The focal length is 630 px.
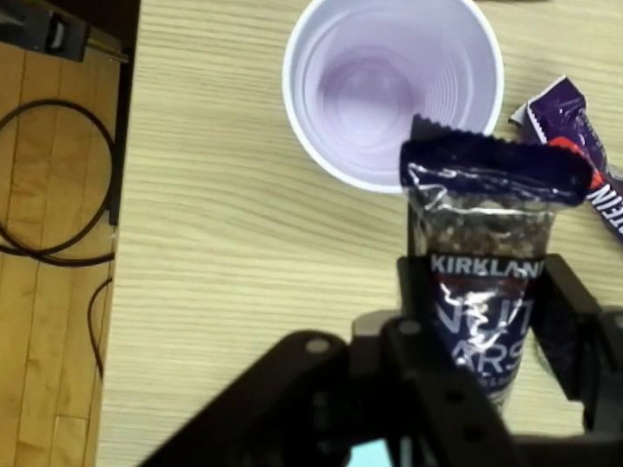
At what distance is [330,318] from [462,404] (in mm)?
304

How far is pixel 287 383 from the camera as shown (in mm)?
109

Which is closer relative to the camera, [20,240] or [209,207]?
[209,207]

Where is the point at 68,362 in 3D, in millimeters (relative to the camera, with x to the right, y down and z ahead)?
(-447, 239, 1218)

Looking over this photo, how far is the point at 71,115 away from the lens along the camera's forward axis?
114.8 centimetres

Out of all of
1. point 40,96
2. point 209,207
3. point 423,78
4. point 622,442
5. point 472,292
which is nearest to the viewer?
point 622,442

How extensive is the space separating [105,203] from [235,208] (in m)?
0.847

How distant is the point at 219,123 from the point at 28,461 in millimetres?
1111

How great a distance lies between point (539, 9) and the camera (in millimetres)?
372

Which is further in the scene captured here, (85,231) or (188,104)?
(85,231)

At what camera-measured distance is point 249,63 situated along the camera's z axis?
37.5 centimetres

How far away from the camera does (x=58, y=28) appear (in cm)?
34.4

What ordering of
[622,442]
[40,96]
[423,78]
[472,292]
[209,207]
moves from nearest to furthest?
1. [622,442]
2. [472,292]
3. [423,78]
4. [209,207]
5. [40,96]

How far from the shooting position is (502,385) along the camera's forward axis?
0.518 ft

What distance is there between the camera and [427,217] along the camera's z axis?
154 mm

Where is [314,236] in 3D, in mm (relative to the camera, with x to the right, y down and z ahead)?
(2, 2, 390)

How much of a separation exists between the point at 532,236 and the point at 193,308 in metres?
0.276

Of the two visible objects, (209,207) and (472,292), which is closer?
(472,292)

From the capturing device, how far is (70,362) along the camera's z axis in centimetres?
121.9

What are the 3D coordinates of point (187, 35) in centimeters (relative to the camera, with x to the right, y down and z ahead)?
(-7.1, -11.4, 37.2)

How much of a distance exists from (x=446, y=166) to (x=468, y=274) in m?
0.027

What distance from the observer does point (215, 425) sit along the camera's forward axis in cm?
10.0

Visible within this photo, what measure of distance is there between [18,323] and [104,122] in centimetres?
40.3
